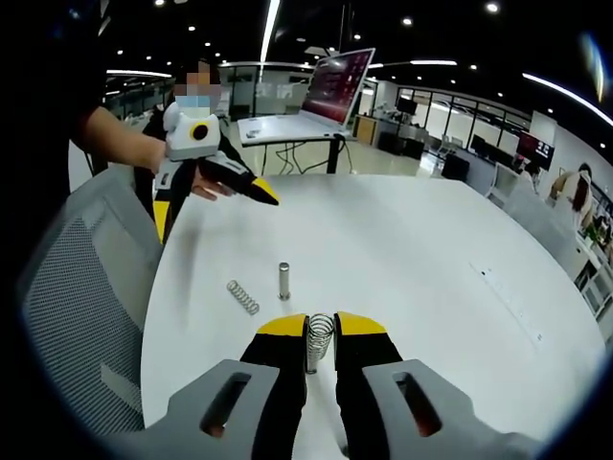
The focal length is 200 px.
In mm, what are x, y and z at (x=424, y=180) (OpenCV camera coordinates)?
(445, -186, 730)

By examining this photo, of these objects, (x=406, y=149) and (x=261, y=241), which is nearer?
(x=261, y=241)

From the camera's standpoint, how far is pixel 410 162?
4299mm

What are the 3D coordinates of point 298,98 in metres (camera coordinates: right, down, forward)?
(-0.472, -3.535, 4.812)

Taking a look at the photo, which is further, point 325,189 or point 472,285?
point 325,189

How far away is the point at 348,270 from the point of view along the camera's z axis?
0.987ft

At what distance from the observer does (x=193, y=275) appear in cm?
25.4

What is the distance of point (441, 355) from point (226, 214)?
1.459 feet

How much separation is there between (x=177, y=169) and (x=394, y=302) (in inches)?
13.18

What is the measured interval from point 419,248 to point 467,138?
19.412 ft

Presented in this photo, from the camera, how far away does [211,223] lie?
360 mm

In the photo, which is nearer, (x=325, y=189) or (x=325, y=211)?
(x=325, y=211)

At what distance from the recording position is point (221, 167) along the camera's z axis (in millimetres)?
243

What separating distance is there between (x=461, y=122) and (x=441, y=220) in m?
5.97

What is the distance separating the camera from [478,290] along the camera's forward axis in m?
0.27

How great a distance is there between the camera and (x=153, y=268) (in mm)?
249

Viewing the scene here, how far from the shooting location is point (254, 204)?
1.417 ft
